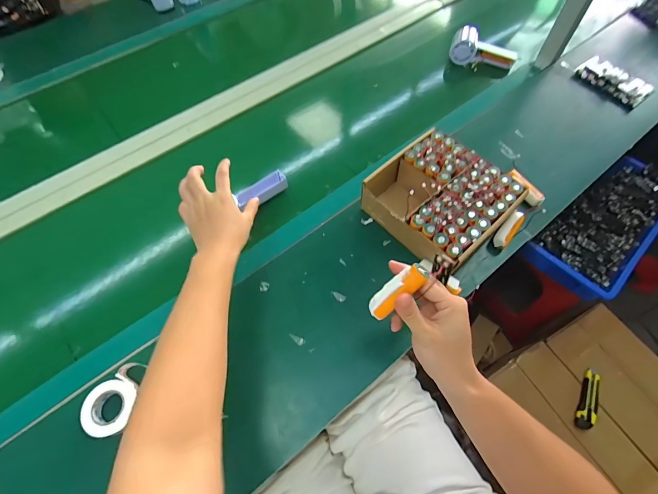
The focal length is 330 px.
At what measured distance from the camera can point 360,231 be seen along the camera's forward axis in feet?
1.927

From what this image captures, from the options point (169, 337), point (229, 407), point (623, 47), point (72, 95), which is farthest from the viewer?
point (72, 95)

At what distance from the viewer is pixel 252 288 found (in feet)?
1.759

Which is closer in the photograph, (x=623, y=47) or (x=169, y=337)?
(x=169, y=337)

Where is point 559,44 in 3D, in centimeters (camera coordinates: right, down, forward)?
(53.9, -47.3, 77.6)

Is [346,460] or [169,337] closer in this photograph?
[169,337]

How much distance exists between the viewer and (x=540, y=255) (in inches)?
32.39

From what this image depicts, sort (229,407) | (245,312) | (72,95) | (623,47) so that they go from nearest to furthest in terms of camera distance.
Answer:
(229,407), (245,312), (623,47), (72,95)

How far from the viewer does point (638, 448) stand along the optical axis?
0.794 m

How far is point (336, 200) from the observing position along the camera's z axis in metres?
0.610

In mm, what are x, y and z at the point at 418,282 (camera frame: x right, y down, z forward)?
(90, 35, 334)

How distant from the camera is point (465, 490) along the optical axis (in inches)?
20.00

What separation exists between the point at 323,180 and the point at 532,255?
1.917 ft

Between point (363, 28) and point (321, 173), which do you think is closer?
point (321, 173)

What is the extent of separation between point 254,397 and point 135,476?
8.14 inches

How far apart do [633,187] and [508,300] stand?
1.613 ft

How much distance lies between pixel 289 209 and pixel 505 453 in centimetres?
47.7

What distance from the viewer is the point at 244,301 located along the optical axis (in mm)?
524

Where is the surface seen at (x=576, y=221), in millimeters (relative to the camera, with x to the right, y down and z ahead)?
(626, -65, 844)

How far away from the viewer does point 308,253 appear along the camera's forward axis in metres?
0.564

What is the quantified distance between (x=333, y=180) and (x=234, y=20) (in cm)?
122.1

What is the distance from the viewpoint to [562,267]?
2.589ft

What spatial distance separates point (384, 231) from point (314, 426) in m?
0.319
